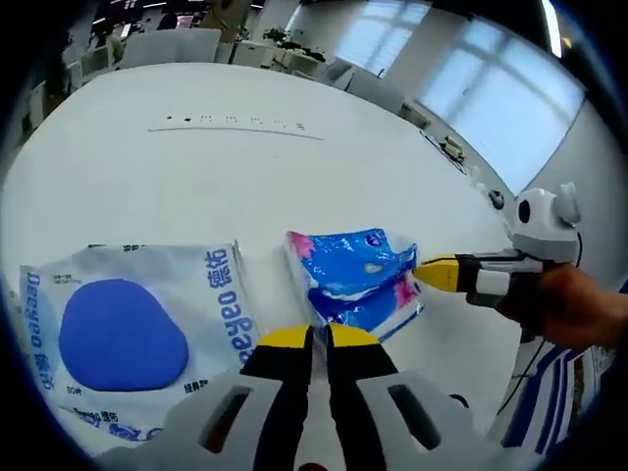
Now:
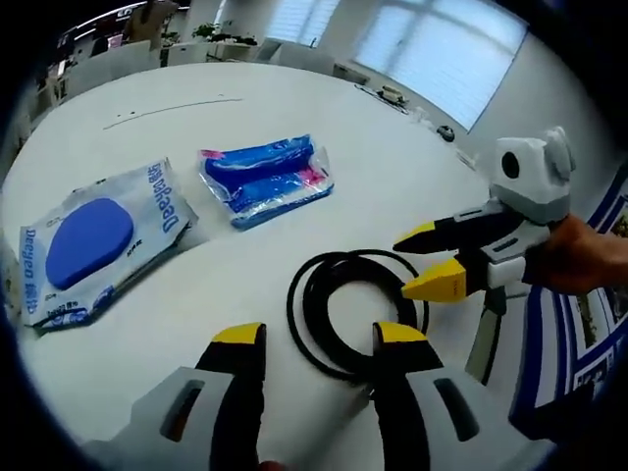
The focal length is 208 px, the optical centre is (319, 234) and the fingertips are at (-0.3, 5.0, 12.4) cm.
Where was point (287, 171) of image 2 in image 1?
[385, 287]
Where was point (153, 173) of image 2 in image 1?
[215, 265]
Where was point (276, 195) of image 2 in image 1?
[374, 325]
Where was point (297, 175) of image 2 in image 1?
[393, 292]
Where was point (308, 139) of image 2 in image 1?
[413, 250]
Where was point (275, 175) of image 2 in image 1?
[374, 294]
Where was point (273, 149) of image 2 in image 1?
[369, 246]
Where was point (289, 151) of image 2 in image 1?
[394, 266]
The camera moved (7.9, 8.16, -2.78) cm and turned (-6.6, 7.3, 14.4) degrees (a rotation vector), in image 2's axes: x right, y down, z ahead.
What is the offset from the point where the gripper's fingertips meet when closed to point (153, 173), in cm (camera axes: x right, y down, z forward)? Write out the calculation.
Match in image 1: (215, 265)
Lens distortion: too large to triangulate
Estimated depth ≈ 14.2 cm
Right of the camera ≈ -15.6 cm
Down from the camera ≈ -5.7 cm
Offset = (right, down, depth) - fingertips = (-15.6, -5.7, 14.2) - (-0.3, 5.0, 12.4) = (-15.3, -10.7, 1.8) cm
Is that point where the fingertips would close? no
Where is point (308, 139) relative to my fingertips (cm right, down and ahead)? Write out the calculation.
Match in image 1: (413, 250)
Lens distortion: too large to triangulate
Estimated depth ≈ 21.9 cm
Right of the camera ≈ -1.3 cm
Down from the camera ≈ -10.8 cm
Offset = (right, down, depth) - fingertips = (-1.3, -10.8, 21.9) - (-0.3, 5.0, 12.4) = (-1.0, -15.8, 9.5) cm
Is that point where the fingertips would close? no
